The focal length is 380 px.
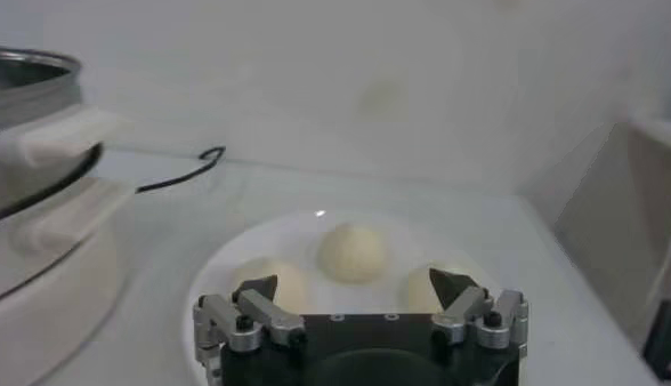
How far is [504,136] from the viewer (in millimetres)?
614

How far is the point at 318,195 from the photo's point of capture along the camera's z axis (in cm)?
66.7

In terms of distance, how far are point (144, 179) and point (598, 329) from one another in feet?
2.280

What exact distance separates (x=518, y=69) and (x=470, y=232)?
26.6cm

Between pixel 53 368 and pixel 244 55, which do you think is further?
pixel 244 55

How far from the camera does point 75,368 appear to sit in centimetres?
33.6

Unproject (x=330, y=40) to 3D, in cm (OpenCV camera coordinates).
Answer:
(-0.8, -23.2, 57.2)

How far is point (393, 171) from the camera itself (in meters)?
0.651

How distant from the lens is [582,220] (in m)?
0.666

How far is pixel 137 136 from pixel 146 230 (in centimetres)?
20.9

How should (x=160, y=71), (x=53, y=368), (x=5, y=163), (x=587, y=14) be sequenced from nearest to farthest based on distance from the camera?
1. (x=5, y=163)
2. (x=53, y=368)
3. (x=587, y=14)
4. (x=160, y=71)

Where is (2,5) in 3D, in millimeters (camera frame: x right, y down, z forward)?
(-521, -293, 589)

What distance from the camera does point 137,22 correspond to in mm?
582

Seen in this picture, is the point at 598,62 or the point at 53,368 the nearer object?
the point at 53,368

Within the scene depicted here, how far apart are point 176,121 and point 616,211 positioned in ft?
2.576

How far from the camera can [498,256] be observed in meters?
0.567

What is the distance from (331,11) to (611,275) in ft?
2.287

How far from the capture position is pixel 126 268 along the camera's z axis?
1.514ft

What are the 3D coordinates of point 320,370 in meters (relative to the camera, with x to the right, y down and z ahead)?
(-0.005, 0.063, 0.132)

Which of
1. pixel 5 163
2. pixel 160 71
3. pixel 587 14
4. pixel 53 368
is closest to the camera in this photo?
pixel 5 163

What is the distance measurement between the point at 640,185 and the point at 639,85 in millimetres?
173

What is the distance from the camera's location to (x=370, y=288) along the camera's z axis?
469 millimetres
